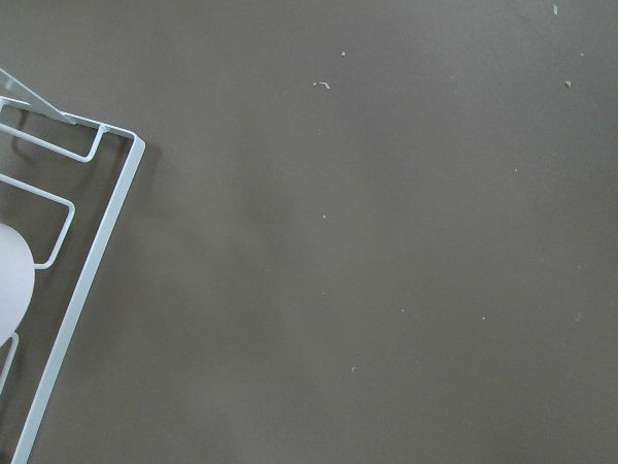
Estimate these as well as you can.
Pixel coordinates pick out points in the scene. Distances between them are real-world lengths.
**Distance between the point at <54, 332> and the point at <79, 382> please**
36mm

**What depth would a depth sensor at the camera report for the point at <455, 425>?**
277mm

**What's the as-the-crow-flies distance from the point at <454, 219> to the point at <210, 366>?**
177mm

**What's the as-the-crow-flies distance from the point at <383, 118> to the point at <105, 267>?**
207mm

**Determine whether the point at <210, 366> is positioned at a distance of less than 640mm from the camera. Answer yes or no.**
Yes

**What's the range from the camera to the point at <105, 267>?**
312mm

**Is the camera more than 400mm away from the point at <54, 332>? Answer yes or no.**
No

